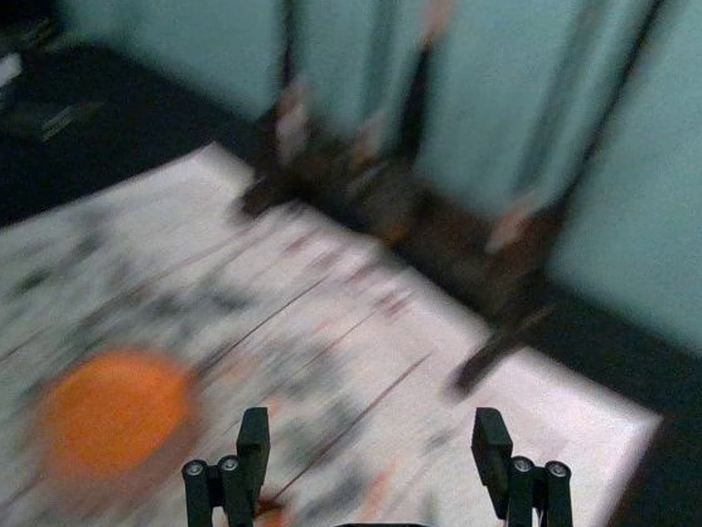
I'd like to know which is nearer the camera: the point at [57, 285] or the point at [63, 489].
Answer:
the point at [63, 489]
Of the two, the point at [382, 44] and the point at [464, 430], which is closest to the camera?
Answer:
the point at [464, 430]
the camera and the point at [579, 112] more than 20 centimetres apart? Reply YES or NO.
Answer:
YES
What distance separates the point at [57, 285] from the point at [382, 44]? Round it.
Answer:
35 centimetres
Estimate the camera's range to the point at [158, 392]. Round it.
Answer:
30 centimetres
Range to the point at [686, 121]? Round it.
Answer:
33 centimetres
